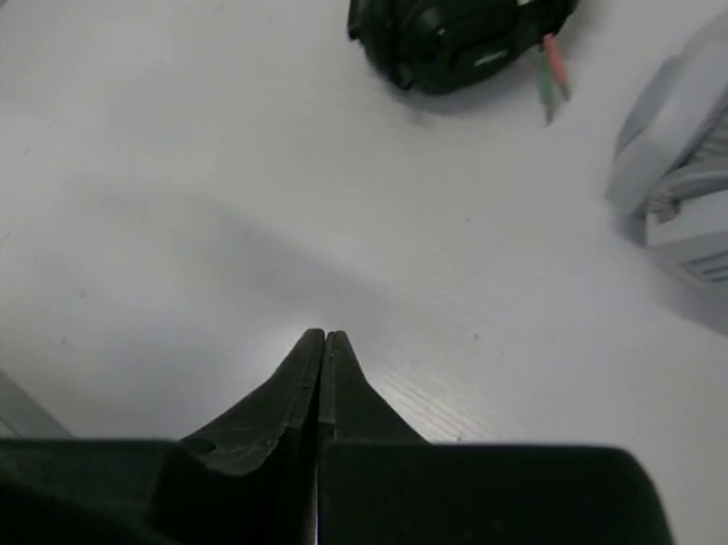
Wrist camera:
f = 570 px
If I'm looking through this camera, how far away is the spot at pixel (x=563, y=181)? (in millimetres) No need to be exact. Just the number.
378
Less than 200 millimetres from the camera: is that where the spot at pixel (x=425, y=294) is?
no
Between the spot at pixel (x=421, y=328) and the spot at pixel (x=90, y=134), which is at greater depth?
spot at pixel (x=90, y=134)
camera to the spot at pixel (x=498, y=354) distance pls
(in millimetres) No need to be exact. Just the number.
342
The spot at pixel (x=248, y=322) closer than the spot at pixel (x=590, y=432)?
no
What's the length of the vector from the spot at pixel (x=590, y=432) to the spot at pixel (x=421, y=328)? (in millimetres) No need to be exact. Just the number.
113
